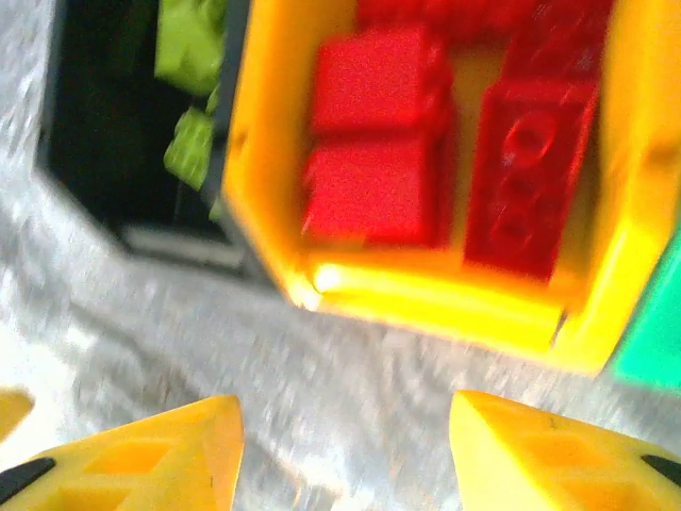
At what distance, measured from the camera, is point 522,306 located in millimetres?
127

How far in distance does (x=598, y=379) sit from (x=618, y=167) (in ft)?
0.303

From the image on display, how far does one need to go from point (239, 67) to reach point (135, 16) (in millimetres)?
117

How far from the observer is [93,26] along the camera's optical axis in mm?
195

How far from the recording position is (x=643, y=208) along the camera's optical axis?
0.089m

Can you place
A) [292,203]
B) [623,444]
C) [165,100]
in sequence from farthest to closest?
1. [165,100]
2. [292,203]
3. [623,444]

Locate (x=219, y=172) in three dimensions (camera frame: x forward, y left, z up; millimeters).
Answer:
(139, 41, 28)

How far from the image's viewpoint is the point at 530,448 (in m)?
0.070

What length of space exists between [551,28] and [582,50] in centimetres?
1.4

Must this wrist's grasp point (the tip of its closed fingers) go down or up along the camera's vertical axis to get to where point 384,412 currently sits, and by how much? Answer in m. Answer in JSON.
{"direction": "down", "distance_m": 0.038}

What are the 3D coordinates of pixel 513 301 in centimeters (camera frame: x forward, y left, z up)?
(12.9, -5.3, -1.4)

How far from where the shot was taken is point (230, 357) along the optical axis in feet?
0.779

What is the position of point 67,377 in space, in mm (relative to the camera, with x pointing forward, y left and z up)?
(307, 205, -91)

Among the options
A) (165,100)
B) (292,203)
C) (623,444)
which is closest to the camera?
(623,444)

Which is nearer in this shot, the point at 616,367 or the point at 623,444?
the point at 623,444

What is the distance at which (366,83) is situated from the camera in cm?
14.0

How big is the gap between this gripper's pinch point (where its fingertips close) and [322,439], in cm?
12.9

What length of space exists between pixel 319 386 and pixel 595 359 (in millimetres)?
128

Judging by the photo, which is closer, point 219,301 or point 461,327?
point 461,327

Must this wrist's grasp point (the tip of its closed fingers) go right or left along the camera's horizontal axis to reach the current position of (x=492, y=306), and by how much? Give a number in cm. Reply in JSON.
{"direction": "right", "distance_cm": 4.7}

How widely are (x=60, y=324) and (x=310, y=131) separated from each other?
0.276 meters

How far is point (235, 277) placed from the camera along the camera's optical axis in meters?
0.194

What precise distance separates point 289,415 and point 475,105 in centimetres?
17.3

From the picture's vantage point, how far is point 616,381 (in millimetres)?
154

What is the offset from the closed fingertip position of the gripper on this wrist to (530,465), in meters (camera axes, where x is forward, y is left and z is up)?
(-0.033, -0.027, 0.005)

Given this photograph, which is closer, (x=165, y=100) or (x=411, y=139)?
(x=411, y=139)

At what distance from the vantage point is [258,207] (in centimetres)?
13.9
